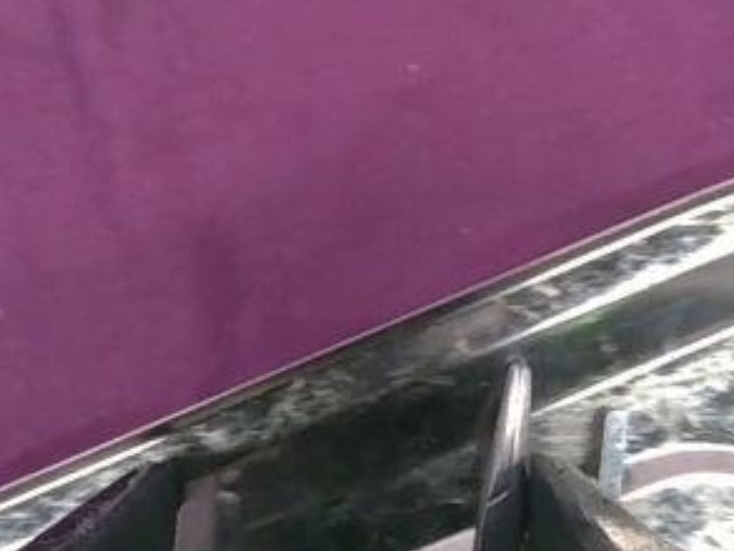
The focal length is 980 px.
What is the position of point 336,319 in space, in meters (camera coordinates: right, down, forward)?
(-0.005, 0.007, 0.153)

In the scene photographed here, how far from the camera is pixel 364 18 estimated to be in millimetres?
154

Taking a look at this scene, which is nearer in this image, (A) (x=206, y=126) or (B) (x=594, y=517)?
(B) (x=594, y=517)

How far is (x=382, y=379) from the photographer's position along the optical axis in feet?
0.498

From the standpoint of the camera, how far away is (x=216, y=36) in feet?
0.510

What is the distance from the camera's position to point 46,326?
0.156 meters

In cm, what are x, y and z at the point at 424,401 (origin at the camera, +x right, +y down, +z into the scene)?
(0.9, 2.0, 15.1)

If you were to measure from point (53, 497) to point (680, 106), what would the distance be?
116 mm

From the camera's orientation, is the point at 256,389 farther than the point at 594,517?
Yes

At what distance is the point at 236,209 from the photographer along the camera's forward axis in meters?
0.154

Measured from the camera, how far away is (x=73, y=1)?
0.157 meters

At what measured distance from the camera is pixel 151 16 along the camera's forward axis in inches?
6.16

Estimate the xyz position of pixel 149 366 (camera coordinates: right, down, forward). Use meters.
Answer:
(-0.034, 0.014, 0.155)

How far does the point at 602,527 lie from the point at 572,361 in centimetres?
4.3

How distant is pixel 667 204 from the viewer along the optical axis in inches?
5.89

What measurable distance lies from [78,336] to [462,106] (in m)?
0.070

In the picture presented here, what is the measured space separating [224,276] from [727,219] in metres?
0.078

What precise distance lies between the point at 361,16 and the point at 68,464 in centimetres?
8.4

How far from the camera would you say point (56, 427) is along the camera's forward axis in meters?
0.156

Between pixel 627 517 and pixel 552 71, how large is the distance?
7.1 centimetres
